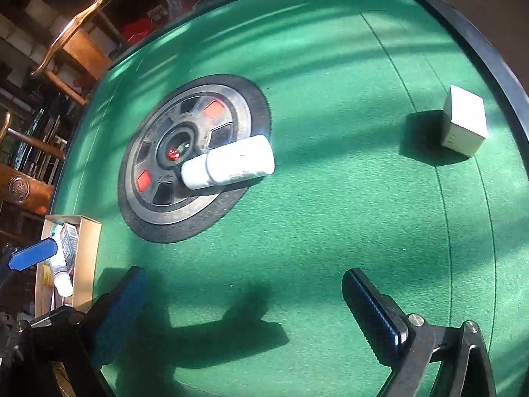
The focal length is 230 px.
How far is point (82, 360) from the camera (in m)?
0.045
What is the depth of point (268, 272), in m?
0.179
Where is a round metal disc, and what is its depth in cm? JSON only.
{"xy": [211, 112], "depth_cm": 26.3}
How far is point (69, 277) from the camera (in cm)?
27.2
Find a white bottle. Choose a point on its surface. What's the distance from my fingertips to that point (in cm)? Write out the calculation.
Where the fingertips would meet: pixel (247, 265), depth ~ 12.9 cm
White bottle: pixel (245, 159), depth ~ 18.2 cm
Forward = object depth - fingertip depth = 18.2 - 12.9 = 5.3 cm
Right of the fingertips ~ -0.1 cm
Down from the fingertips ~ -6.9 cm
Distance = sqrt(forward**2 + right**2 + down**2) = sqrt(5.3**2 + (-0.1)**2 + (-6.9)**2) = 8.7 cm
